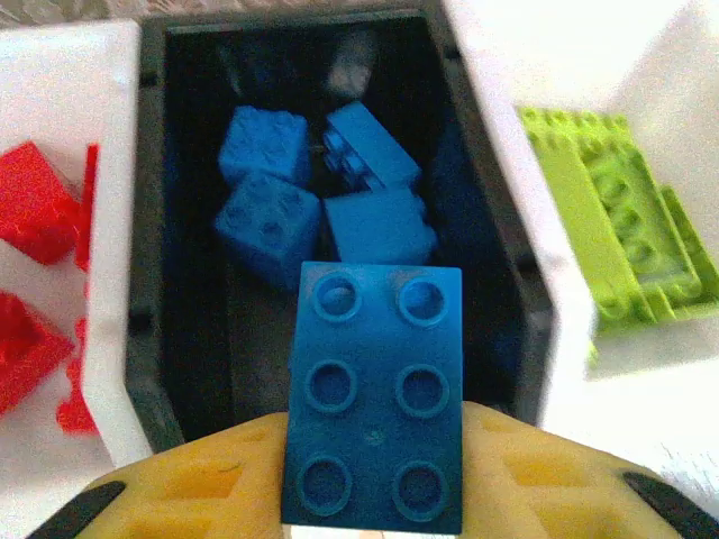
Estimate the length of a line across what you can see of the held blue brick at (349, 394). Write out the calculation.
Physical size ≈ 3.1 cm
Edge pixels: (290, 391), (461, 400)
Apparent size = √((461 − 290)² + (400 − 391)²) = 171 px
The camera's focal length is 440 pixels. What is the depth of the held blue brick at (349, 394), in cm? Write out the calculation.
Depth = focal length × physical size ÷ apparent size = 440 × 3.1 ÷ 171 = 8.0 cm
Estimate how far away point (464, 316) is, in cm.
17.3
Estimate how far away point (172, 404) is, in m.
0.12
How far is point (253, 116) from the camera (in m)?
0.19
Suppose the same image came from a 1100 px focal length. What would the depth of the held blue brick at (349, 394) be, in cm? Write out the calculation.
Depth = focal length × physical size ÷ apparent size = 1100 × 3.1 ÷ 171 = 19.9 cm
